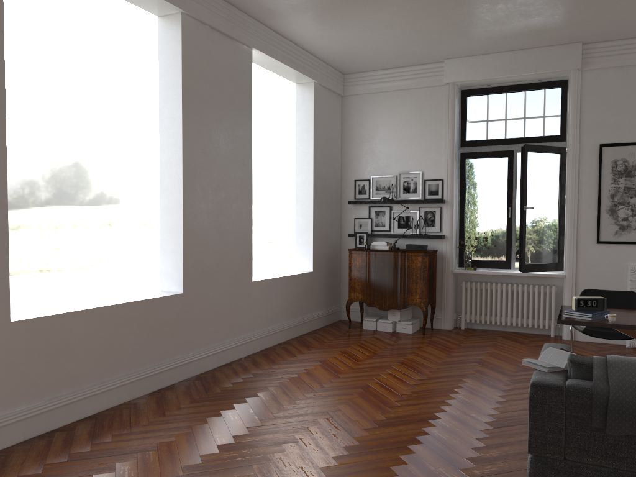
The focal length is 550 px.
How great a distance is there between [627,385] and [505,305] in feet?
16.8

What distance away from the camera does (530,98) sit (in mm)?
7947

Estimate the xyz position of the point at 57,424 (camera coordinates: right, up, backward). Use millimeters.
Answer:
(-2003, -1338, -4234)

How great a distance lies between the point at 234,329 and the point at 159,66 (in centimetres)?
295

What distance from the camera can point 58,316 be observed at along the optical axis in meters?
4.23

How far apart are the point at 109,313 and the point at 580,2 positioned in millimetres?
5788

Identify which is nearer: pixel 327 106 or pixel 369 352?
pixel 369 352

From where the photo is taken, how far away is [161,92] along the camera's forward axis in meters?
5.56

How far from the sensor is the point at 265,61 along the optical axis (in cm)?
705

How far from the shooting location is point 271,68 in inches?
290

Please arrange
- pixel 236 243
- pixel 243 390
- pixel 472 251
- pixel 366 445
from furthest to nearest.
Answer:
pixel 472 251 > pixel 236 243 > pixel 243 390 > pixel 366 445

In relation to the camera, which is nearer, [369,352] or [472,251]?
[369,352]

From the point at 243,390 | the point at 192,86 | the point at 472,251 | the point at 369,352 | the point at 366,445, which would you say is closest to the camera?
the point at 366,445

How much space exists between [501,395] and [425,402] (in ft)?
2.58

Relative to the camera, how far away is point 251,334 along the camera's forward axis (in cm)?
669

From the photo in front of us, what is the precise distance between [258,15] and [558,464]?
18.0 ft

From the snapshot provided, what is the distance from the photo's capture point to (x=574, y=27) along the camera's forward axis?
22.0ft

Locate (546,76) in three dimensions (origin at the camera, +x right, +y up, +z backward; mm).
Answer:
(3198, 2429, -7695)

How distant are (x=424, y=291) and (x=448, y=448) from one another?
13.3ft

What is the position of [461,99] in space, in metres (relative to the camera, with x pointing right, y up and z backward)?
(2.18, 2.30, -8.35)

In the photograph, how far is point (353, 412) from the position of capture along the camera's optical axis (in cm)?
463

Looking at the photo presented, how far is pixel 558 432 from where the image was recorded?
3234 mm

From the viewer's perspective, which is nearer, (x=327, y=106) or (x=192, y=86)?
(x=192, y=86)
